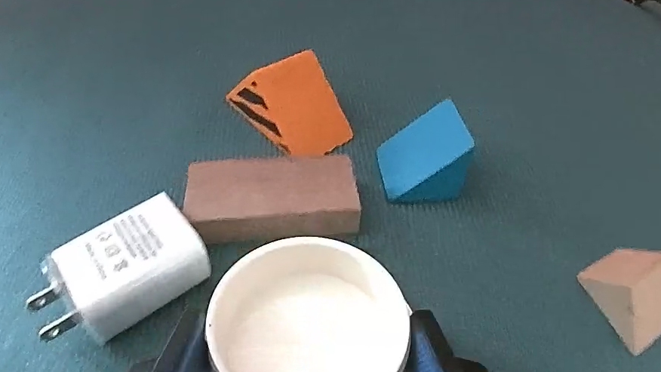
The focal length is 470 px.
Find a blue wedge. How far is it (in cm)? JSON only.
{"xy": [427, 156], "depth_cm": 16.7}
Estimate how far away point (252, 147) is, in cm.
19.2
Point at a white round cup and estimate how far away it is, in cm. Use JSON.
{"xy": [308, 327], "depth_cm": 11.4}
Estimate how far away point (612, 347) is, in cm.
12.9
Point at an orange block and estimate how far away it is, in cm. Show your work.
Position in the image: (295, 103)
Edges: (256, 130), (333, 91)
Size in the image = sqrt((333 - 256)^2 + (130 - 91)^2) = 86 px
Physical size ≈ 3.6 cm
Distance from the camera = focal length * physical size / size in the image = 470 * 3.6 / 86 = 19.7 cm
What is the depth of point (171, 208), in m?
0.141
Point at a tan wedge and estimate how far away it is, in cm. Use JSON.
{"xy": [634, 296], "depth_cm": 12.4}
